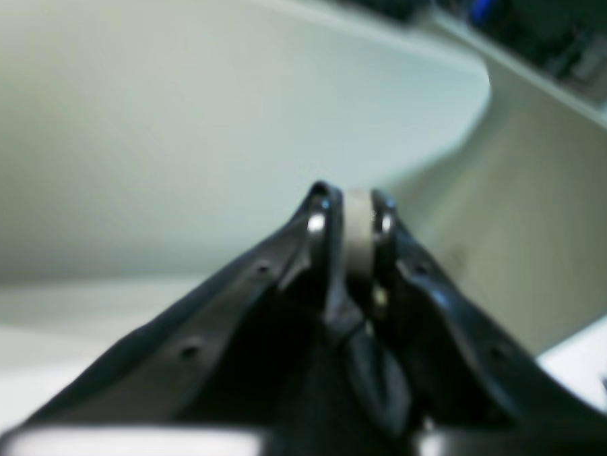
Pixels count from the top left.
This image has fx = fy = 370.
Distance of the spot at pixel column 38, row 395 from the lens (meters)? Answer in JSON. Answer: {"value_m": 0.44}
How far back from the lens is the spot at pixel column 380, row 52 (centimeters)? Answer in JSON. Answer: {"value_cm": 42}
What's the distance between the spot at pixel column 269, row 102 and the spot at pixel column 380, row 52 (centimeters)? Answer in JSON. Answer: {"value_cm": 14}
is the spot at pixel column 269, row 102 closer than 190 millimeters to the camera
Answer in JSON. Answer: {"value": false}
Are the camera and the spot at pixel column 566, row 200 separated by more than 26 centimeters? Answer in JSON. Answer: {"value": true}
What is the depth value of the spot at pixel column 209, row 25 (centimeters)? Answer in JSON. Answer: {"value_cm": 35}
